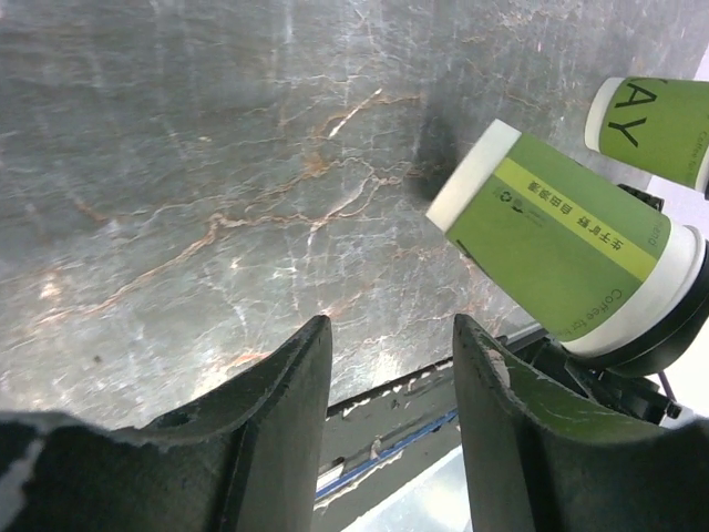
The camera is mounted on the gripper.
The distance from the camera to the surface at <301, 309> is 22.6 centimeters.
The distance from the camera to the surface at <243, 313> is 20.1 centimeters.
The distance from the camera to the surface at <458, 473> is 49.6 centimeters.
The distance from the camera to the surface at <587, 28> is 32.1 centimeters.
The distance from the camera to the surface at <572, 150> is 38.6 centimeters.
The distance from the camera to the surface at <307, 128> is 18.7 centimeters.
The surface at <649, 151> has a depth from the camera of 35.0 centimeters.
